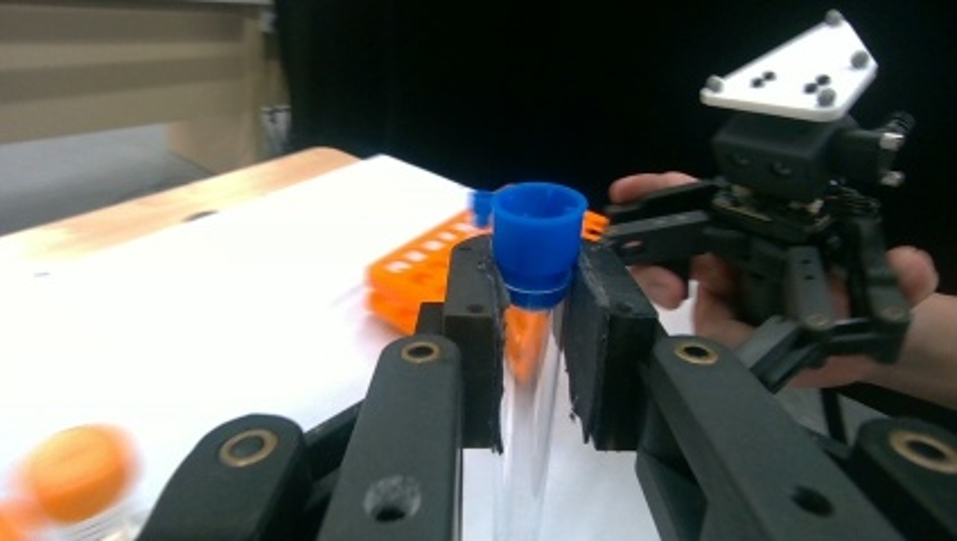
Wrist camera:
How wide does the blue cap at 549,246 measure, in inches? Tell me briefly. The estimated width of the blue cap at 549,246 is 0.7 inches.
